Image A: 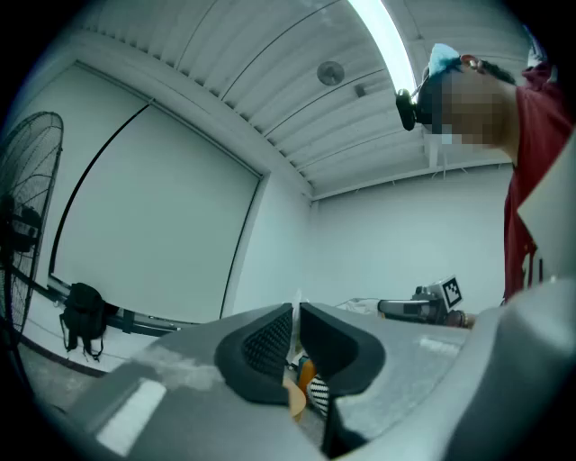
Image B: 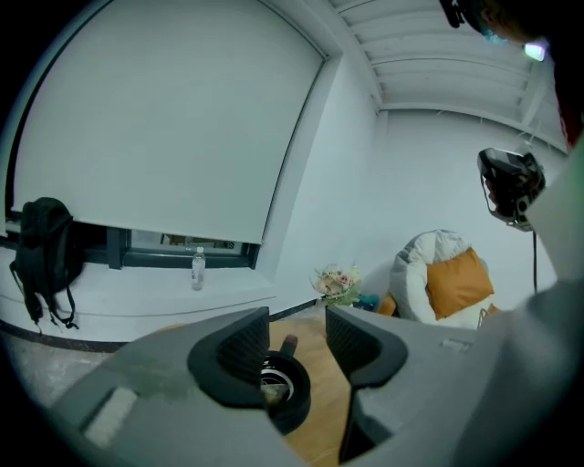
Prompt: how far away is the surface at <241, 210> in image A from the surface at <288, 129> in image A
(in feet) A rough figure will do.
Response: ~4 feet

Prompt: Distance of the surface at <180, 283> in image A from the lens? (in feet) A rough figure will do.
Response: ~3 feet

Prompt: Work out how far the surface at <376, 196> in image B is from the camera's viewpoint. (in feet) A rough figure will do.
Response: ~5 feet

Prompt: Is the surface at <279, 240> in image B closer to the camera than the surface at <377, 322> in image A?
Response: nope

